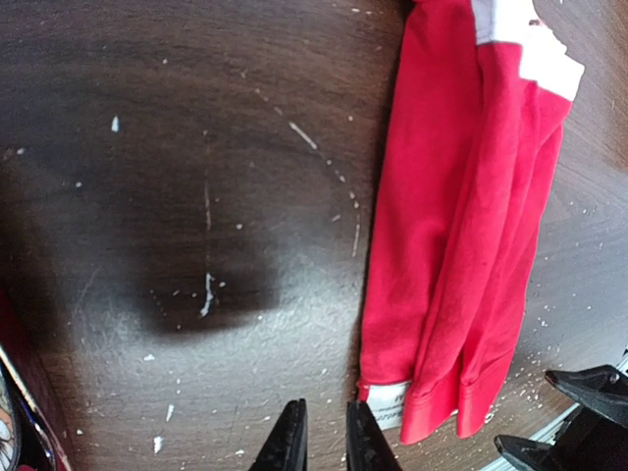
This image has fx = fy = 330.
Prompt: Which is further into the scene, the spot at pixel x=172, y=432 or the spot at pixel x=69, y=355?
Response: spot at pixel x=172, y=432

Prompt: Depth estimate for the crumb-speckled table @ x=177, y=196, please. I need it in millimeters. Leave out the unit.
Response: 95

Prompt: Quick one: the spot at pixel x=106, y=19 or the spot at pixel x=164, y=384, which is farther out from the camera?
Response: spot at pixel x=164, y=384

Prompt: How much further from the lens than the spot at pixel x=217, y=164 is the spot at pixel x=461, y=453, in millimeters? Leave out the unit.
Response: 129

